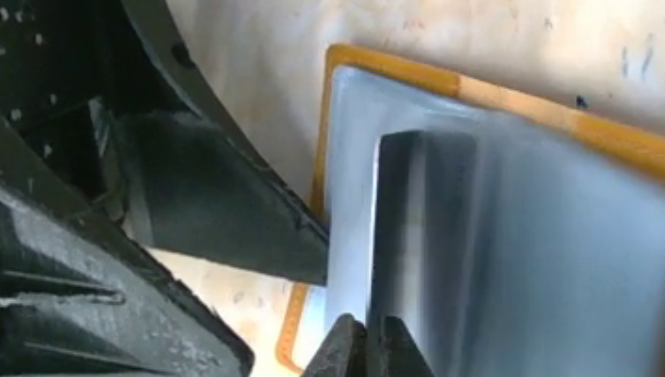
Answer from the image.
[request] State how much farther from the camera pixel column 245, row 48 is than pixel column 68, row 344. Measure in cm. Digits only.
[reply] 8.7
[request] State how much farther from the camera pixel column 61, row 63 is than pixel column 502, row 12. Measure in cm. Digits only.
[reply] 3.4
[request] State how much farther from the camera pixel column 227, row 129 is than pixel column 117, row 289. Measure in cm. Digits only.
[reply] 4.9
[request] please estimate depth for pixel column 144, row 323
Measure in cm. Digits only.
[reply] 19.7
[request] Between pixel column 68, row 344 and pixel column 245, row 48, how far is it? Measure in cm. Digits only.
[reply] 13.0
[request] Measure how far pixel column 144, row 323 and pixel column 117, row 289 are from each other. Measure in cm. Digits only.
[reply] 1.0
